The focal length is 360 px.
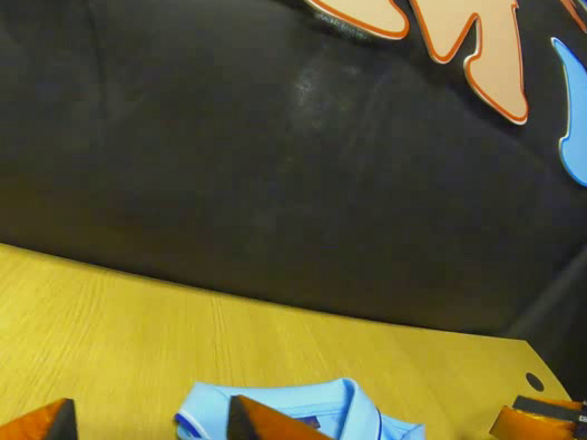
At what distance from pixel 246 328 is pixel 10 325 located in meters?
0.199

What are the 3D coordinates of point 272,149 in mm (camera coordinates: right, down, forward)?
(-15, -66, 293)

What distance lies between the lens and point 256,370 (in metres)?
0.256

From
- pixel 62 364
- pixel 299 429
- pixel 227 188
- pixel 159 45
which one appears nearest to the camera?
pixel 299 429

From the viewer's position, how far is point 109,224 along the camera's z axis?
10.94 inches

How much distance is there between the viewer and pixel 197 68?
0.250m

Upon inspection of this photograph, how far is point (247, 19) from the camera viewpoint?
0.807ft

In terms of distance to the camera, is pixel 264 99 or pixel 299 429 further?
pixel 264 99

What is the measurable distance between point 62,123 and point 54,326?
0.185 metres

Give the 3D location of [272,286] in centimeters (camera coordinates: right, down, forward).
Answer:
(-2.0, 7.5, 35.1)

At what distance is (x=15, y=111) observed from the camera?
0.214m

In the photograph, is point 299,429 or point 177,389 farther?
point 177,389

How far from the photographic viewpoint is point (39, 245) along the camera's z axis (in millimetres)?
267

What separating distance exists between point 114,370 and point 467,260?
411 mm

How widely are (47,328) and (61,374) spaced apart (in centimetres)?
5.0

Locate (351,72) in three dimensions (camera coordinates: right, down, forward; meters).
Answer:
(0.061, -0.142, 0.286)

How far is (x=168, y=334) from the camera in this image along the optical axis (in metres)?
0.249

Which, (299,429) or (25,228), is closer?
(299,429)

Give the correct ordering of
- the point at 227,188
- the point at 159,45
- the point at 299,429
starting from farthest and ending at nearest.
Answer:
1. the point at 227,188
2. the point at 159,45
3. the point at 299,429

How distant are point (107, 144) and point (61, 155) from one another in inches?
1.62

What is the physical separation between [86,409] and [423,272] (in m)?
0.373

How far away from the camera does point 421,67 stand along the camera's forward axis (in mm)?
301

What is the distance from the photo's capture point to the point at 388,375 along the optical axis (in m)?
0.316
